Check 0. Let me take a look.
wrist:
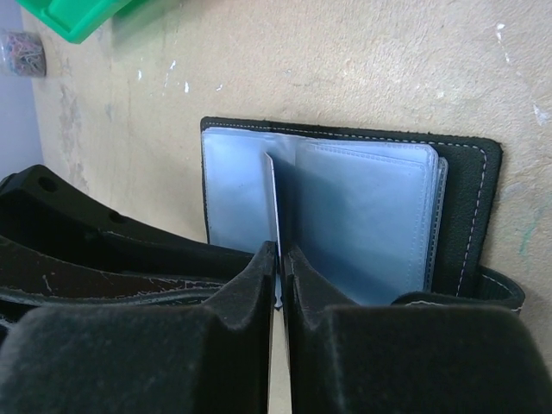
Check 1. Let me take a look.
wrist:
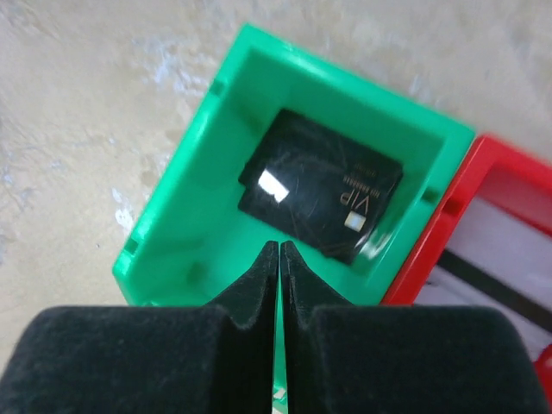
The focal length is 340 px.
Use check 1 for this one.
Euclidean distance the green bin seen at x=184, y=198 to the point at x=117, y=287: 5 in.
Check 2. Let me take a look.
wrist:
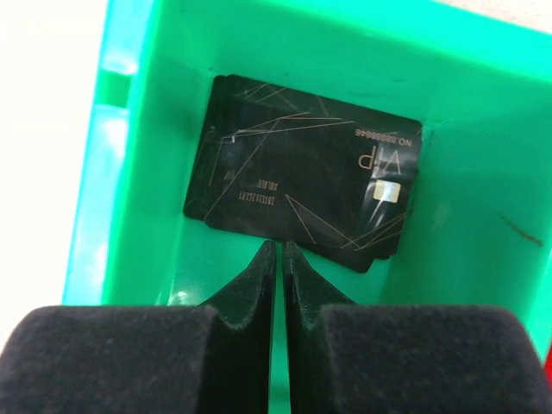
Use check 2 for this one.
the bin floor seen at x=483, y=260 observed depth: 4 in.
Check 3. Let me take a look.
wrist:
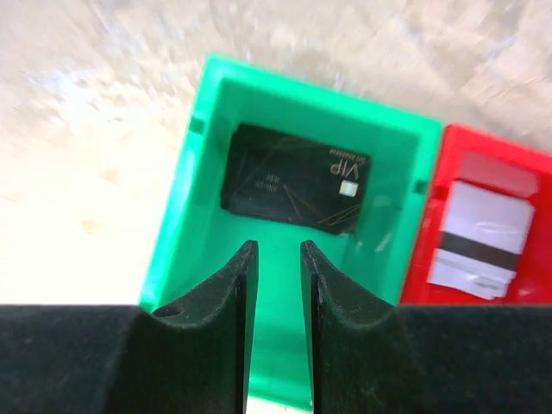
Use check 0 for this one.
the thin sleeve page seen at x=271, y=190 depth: 6 in.
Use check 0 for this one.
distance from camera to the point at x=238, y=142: 7 in.
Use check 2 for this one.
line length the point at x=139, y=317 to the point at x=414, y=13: 3 in.
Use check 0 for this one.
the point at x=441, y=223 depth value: 4 in.
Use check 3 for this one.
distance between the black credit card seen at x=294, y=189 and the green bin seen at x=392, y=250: 3 in.
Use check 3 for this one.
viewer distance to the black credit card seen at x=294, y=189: 9 in.
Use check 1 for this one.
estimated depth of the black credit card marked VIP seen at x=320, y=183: 9 in.
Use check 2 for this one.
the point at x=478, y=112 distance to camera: 5 in.
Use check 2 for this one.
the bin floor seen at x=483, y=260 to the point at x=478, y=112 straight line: 2 in.
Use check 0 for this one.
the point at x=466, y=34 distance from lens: 4 in.
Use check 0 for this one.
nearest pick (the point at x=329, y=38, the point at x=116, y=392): The point at x=116, y=392.
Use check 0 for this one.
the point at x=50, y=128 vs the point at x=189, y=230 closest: The point at x=189, y=230.
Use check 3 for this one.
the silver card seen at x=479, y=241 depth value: 9 in.
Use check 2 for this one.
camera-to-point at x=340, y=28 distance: 3 in.
